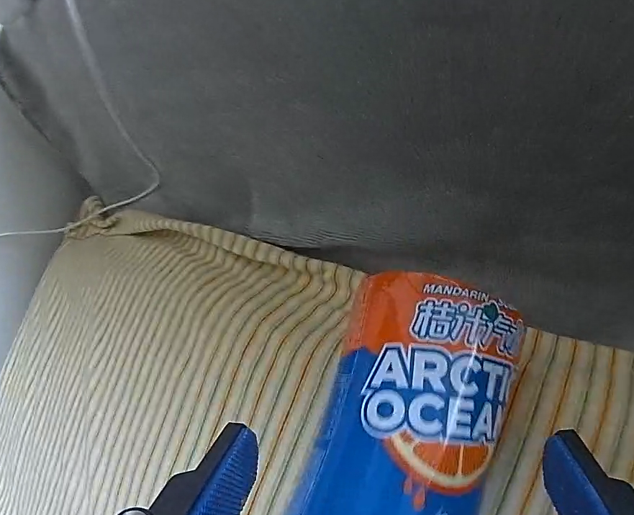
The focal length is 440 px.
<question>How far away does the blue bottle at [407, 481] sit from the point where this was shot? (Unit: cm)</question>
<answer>It's about 10.9 cm away.</answer>
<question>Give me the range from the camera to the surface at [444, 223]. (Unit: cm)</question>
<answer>It's about 20.8 cm away.</answer>
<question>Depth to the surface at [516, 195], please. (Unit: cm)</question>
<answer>I'd say 17.3 cm.</answer>
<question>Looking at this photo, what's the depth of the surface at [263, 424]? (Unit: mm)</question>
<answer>It's about 209 mm away.</answer>
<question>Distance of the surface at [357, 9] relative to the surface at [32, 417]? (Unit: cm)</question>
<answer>They're about 36.5 cm apart.</answer>
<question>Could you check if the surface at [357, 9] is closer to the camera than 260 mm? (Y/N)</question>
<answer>Y</answer>
